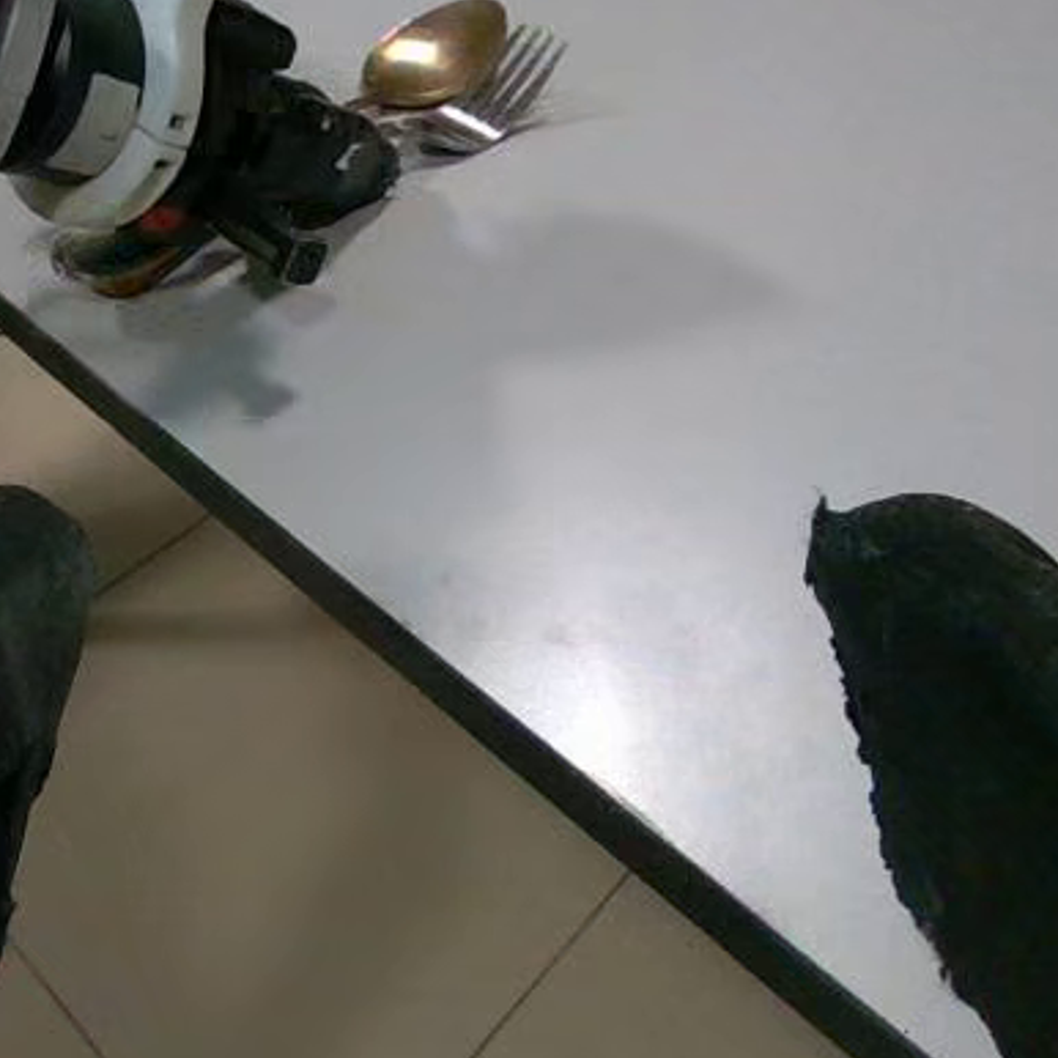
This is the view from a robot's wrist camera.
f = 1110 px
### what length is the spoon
5 cm

